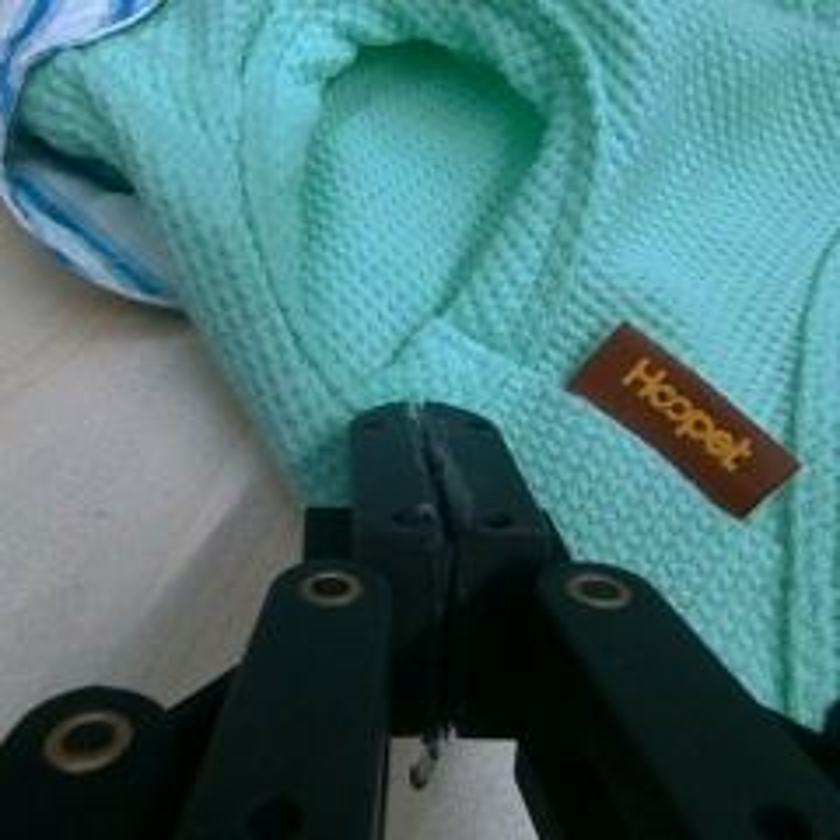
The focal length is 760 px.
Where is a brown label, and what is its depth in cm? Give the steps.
Pixel: (631, 379)
Edge pixels: (595, 354), (773, 490)
Span in pixels = √((773 − 595)² + (490 − 354)²) = 224 px
Real span ≈ 2.8 cm
Depth = focal length × real span ÷ span in pixels = 760 × 2.8 ÷ 224 = 9.5 cm
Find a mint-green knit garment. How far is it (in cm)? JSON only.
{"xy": [456, 183], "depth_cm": 11.8}
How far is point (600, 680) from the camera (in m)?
0.059
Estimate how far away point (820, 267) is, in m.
0.125
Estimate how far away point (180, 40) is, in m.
0.100
